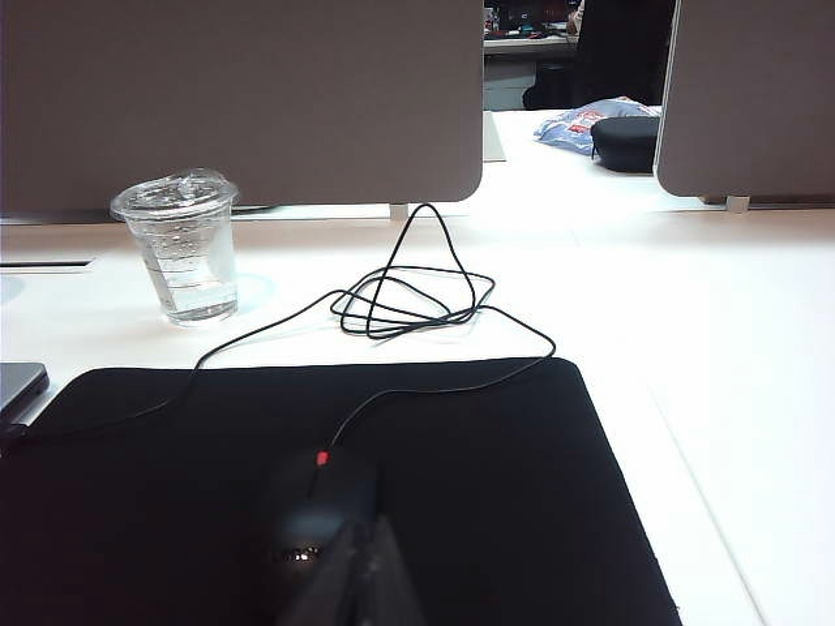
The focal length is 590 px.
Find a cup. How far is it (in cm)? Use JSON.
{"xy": [178, 214], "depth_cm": 44.6}
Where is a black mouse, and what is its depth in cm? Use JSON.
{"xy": [317, 489], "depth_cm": 28.4}
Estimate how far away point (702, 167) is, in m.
0.69
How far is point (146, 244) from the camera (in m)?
0.46
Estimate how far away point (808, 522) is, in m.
0.30
